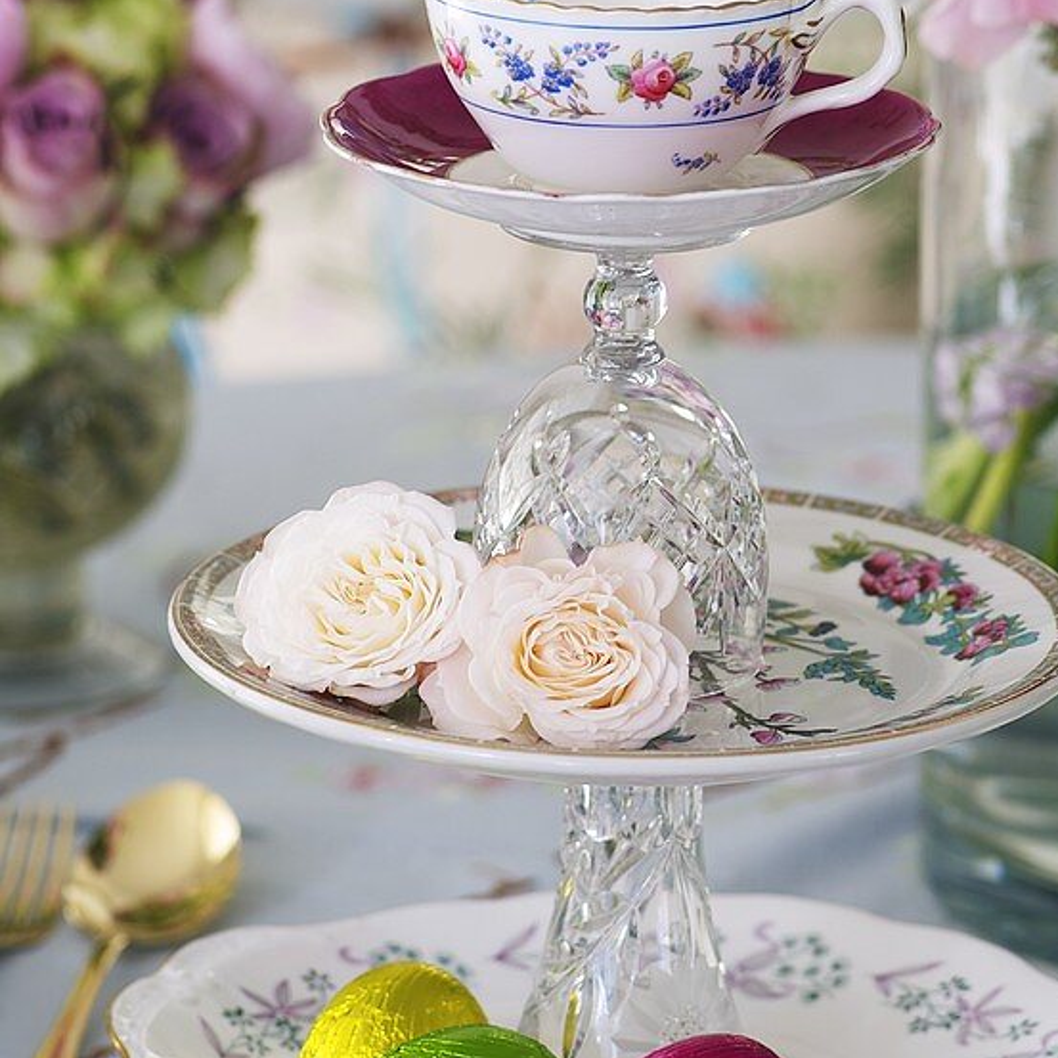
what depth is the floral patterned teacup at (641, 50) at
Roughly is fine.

87 cm

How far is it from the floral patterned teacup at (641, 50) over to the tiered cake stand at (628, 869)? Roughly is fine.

22 cm

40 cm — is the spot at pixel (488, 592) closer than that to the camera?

no

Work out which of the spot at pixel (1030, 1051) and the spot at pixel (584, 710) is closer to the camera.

the spot at pixel (584, 710)

